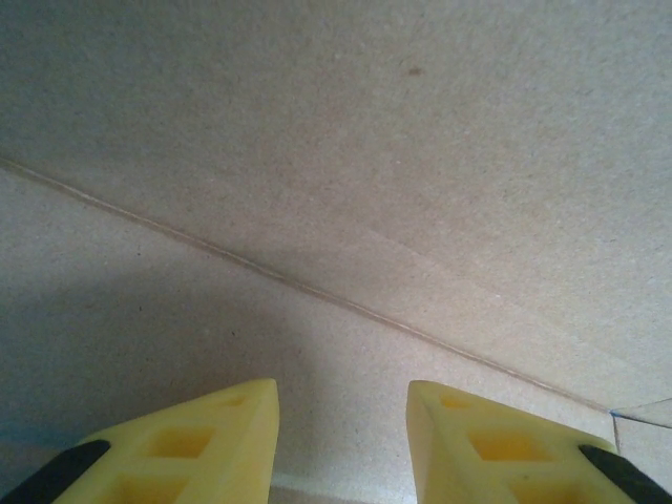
The spot at pixel (494,410) lies at roughly 74 mm from the camera.
The distance between the lens and the spot at pixel (214,395) is 80 mm.
From the viewpoint of this photo, the spot at pixel (86,64) is 67 mm away.
Along the camera's viewing axis, the spot at pixel (208,183) is 87 mm out.
The photo places the spot at pixel (281,187) at a depth of 86 mm.
In this image, the depth of the spot at pixel (552,250) is roughly 93 mm.
